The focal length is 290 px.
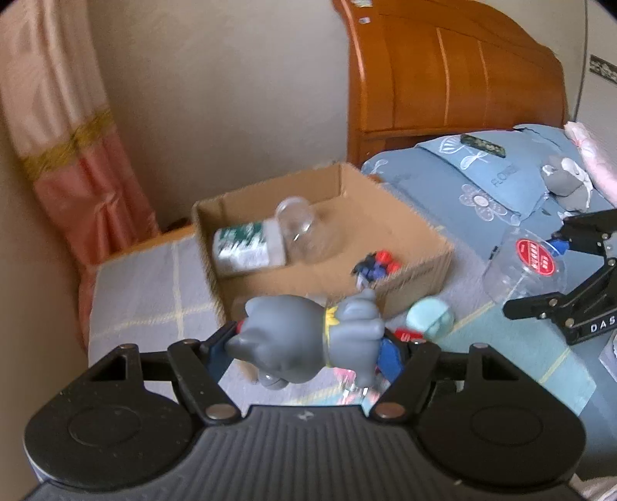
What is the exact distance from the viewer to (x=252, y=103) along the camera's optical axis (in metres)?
0.80

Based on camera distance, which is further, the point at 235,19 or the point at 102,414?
the point at 235,19

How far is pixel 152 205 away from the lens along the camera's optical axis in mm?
875

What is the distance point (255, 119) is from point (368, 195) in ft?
2.00

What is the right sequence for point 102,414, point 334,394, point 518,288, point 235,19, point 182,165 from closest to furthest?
point 102,414 < point 518,288 < point 334,394 < point 235,19 < point 182,165

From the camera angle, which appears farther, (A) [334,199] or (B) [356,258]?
(A) [334,199]

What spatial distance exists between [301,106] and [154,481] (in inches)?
39.33

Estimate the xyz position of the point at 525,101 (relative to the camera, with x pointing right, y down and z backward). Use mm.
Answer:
(1099, -785, -953)

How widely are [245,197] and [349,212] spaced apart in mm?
163

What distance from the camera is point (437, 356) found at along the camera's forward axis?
8.5cm

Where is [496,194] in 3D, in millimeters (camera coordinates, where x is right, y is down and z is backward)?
(535, -179, -663)

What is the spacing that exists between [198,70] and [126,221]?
485mm

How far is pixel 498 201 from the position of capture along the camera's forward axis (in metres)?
0.66

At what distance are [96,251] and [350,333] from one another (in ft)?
2.16

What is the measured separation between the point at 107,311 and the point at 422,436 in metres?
0.41

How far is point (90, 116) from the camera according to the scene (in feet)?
1.40

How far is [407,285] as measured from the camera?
277 mm

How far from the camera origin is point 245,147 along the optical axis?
896mm

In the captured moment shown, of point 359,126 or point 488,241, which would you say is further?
point 359,126

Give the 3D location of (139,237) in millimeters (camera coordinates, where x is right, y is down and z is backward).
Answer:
(-441, -55, -677)

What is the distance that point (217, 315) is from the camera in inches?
9.21

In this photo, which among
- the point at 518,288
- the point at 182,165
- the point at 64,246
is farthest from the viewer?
the point at 182,165

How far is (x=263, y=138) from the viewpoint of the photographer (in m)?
0.90
